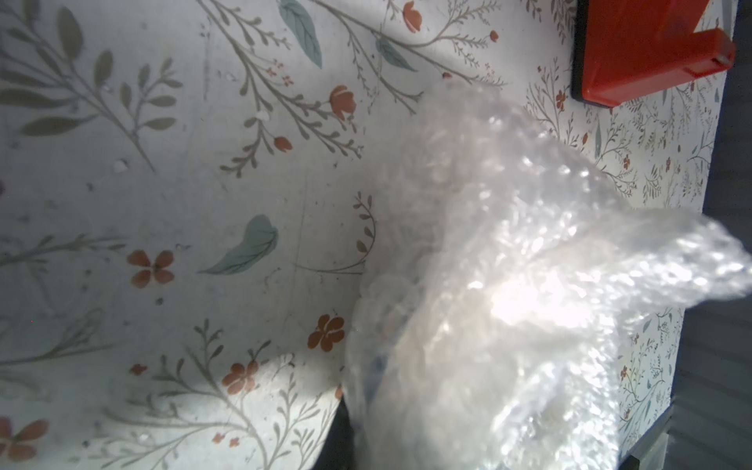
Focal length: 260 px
**For the red tape dispenser seen at x=643, y=52, give the up-or-down offset from the gripper's boresight in the wrist image. Answer in a sentence.**
Nudge it 4.3 in up.

**How far forward, along the gripper's axis, is the red tape dispenser seen at x=643, y=52 from the tips of the jaws? Answer in a sentence.**
That'd be 5.2 in.

**Where's the red tape dispenser seen at x=643, y=52 relative to the claw, left or right? Tell me briefly.**
Right.

